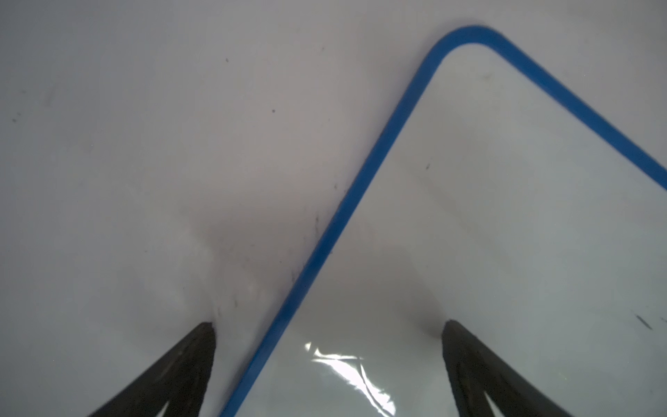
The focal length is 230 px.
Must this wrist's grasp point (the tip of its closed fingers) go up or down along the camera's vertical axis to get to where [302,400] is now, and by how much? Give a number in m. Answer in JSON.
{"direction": "down", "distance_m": 0.031}

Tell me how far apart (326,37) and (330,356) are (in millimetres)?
121

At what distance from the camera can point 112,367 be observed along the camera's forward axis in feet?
0.320

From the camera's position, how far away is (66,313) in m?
0.094

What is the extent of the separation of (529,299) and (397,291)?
5.7 cm

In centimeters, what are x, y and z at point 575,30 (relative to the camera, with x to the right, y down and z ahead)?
(9.5, -6.3, 9.0)

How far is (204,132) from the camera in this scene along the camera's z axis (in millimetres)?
89

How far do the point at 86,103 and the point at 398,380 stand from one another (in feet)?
0.539

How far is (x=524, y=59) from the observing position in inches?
3.51

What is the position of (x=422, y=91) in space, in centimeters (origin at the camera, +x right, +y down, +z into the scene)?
(3.5, -4.0, 8.9)

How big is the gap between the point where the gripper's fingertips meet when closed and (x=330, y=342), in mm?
8

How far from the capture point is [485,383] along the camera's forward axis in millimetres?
71

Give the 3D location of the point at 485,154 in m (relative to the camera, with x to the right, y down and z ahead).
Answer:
(0.061, -0.018, 0.093)

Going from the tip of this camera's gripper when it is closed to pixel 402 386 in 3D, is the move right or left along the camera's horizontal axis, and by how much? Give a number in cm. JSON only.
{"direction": "right", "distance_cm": 3.2}

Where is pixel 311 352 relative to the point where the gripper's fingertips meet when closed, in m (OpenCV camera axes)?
(-0.009, 0.010, 0.006)

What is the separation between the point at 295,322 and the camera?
0.325ft

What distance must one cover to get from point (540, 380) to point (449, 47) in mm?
141

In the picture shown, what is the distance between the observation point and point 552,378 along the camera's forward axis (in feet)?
0.347

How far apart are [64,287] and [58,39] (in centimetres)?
8.8

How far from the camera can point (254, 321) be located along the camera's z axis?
3.87 inches

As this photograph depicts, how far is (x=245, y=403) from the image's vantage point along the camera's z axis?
3.99 inches

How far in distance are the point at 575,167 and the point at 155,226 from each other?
170 millimetres
